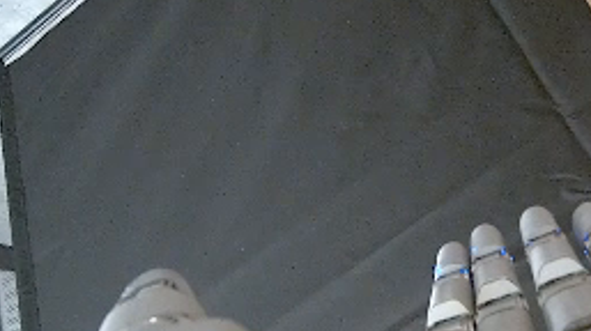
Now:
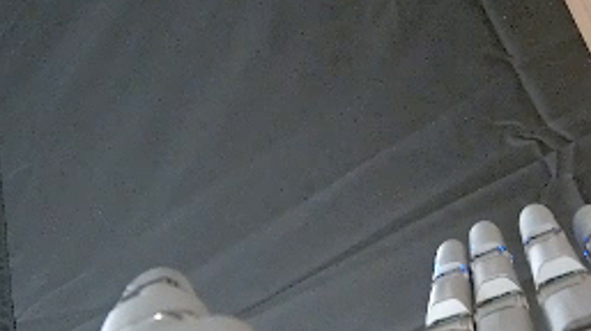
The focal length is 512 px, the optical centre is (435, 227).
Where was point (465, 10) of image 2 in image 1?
[506, 59]
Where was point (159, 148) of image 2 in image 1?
[192, 220]
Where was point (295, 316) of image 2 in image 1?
out of view
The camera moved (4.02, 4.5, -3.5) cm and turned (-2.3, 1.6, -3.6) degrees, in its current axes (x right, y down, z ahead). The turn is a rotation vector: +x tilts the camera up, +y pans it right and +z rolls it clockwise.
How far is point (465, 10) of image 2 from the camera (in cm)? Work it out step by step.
In image 1: (506, 59)
Lens distortion: small, but non-square pixels can throw off triangulation
Estimated depth ~ 61.9 cm
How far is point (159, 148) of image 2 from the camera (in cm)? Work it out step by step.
In image 1: (192, 220)
Lens distortion: small, but non-square pixels can throw off triangulation
Estimated depth ~ 71.0 cm
